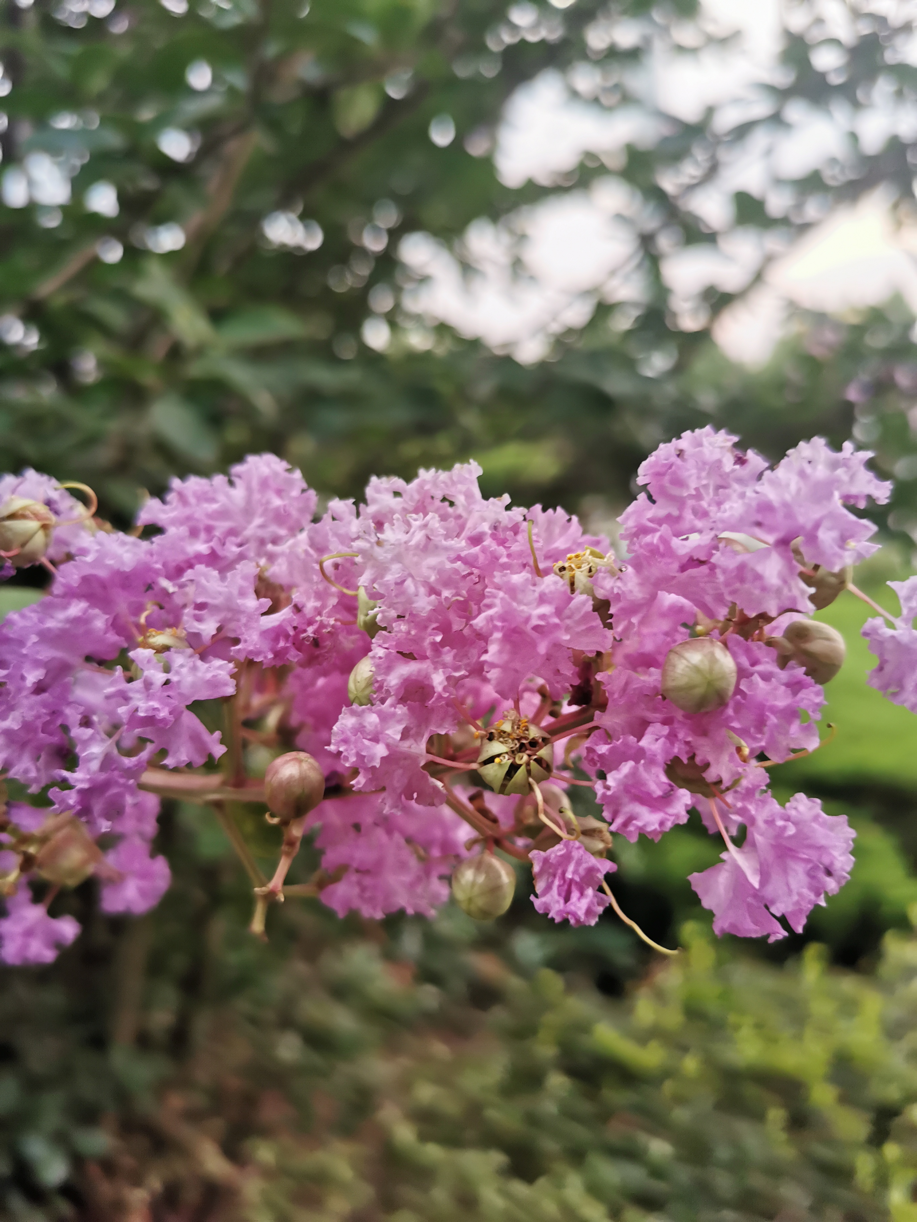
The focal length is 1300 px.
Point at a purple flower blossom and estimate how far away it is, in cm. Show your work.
Position in the image: (777, 868)
Opposite edges: (713, 923), (843, 815)
Size in pixels = √((843 − 713)² + (923 − 815)²) = 169 px
Actual size ≈ 1.8 cm
Depth = focal length × actual size / size in pixels = 1300 × 1.8 / 169 = 13.8 cm
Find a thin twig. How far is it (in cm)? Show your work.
Position in the image: (239, 844)
Opposite edges: (215, 802), (262, 886)
Size in pixels = √((262 − 215)² + (886 − 802)²) = 96 px
Actual size ≈ 1.2 cm
Depth = focal length × actual size / size in pixels = 1300 × 1.2 / 96 = 16.2 cm
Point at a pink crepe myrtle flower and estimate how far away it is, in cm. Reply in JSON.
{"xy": [570, 882], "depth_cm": 13.6}
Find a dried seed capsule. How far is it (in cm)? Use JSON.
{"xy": [515, 755], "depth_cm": 13.6}
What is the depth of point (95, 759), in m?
0.141
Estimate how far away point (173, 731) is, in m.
0.143
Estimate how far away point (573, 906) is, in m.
0.134
